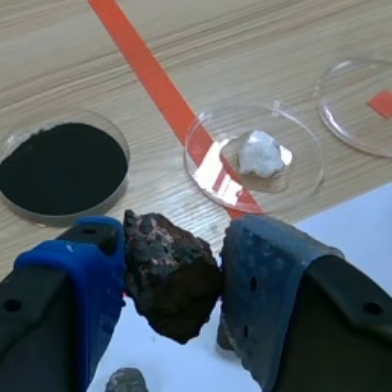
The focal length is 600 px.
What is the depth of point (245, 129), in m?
0.408
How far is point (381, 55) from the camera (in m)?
0.443
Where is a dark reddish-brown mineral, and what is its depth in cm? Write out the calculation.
Position in the image: (168, 274)
Endpoints: (171, 221), (175, 340)
Size in the image = √((175 - 171)² + (340 - 221)²) = 119 px
Real size ≈ 2.9 cm
Distance = focal length × real size / size in the image = 600 × 2.9 / 119 = 14.6 cm
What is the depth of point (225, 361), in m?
0.324
